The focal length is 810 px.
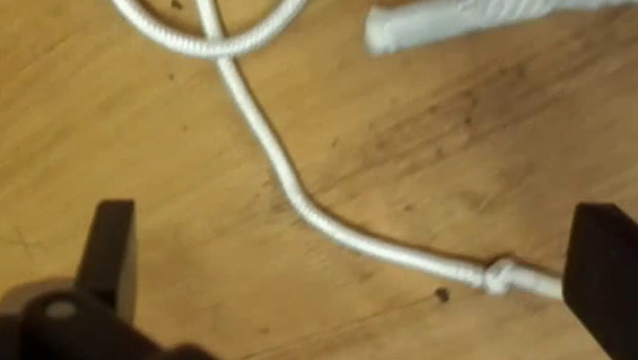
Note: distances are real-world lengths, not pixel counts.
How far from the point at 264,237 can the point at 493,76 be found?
109 millimetres

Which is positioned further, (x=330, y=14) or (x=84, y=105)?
(x=84, y=105)

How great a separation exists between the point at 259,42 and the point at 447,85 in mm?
62

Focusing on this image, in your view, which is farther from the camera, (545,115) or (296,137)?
(296,137)

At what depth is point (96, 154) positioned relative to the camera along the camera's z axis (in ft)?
1.028

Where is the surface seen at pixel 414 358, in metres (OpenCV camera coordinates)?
(0.036, 0.070, 0.335)

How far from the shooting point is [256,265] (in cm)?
32.7

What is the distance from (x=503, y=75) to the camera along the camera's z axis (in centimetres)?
26.0

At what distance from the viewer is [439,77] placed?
26.5 centimetres

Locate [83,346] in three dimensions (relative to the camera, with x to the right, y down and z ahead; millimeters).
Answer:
(-31, 22, 105)

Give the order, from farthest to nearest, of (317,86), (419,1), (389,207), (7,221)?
(7,221), (389,207), (317,86), (419,1)

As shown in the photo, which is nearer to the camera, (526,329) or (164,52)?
(164,52)

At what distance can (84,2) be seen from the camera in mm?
276

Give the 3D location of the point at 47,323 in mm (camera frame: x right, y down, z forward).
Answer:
(-38, 20, 109)

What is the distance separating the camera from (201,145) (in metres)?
0.300

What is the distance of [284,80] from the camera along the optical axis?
277mm

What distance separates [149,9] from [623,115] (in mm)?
155

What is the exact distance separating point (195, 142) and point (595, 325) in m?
0.175

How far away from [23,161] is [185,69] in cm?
9.1

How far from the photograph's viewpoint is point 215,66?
281 millimetres

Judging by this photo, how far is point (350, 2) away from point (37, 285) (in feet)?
0.665

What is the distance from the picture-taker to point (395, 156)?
285 millimetres

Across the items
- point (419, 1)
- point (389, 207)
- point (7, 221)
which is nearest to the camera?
point (419, 1)
